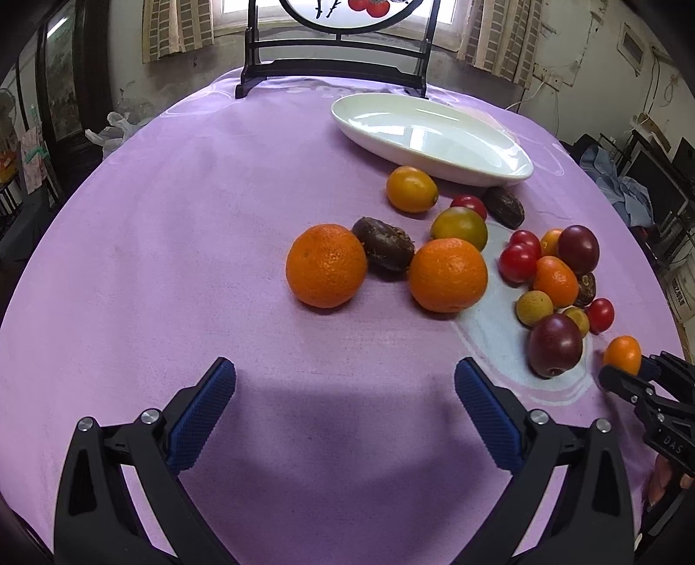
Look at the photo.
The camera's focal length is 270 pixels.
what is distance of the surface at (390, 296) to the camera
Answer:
about 15.6 centimeters
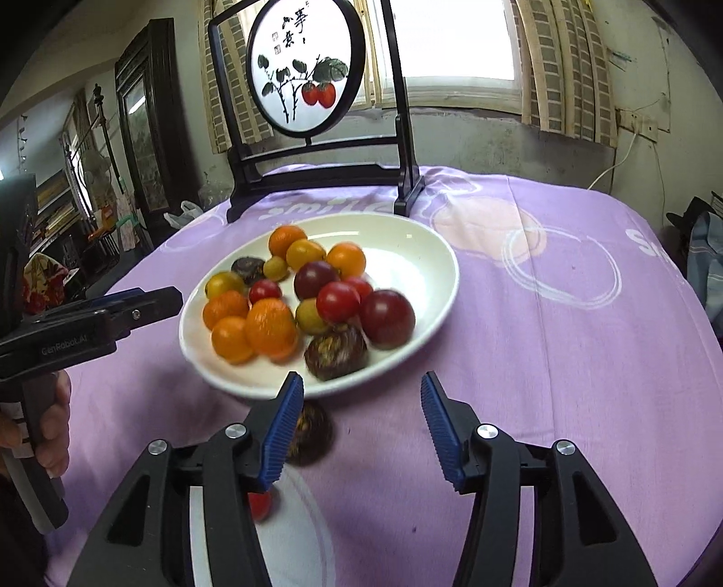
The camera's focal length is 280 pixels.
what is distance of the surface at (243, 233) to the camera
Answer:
about 40.2 centimeters
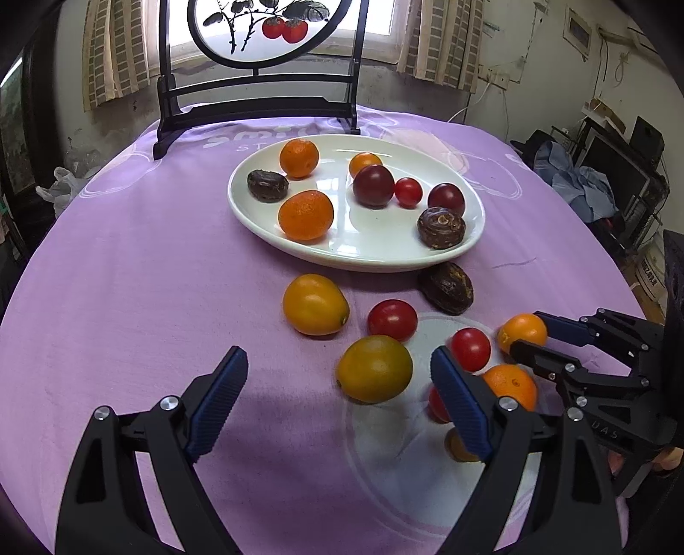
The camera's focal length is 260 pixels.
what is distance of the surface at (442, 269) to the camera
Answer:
about 18.4 centimeters
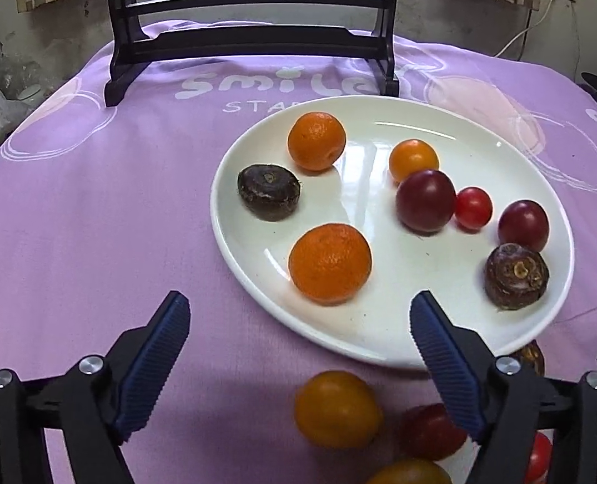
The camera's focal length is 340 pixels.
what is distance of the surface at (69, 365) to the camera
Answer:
about 15.7 centimeters
